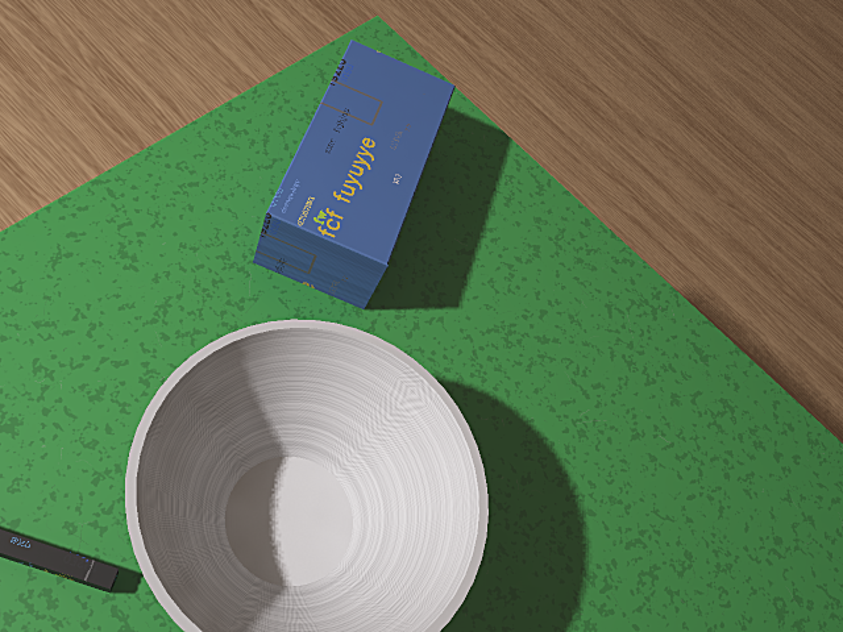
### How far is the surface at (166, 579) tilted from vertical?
28°

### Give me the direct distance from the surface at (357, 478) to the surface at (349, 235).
117 mm

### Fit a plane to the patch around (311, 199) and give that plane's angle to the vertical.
90°

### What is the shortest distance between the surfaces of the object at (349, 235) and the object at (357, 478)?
53 mm

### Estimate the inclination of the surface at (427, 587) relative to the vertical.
32°

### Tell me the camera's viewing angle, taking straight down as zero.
33°

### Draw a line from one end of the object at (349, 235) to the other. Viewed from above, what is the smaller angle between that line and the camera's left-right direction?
73°

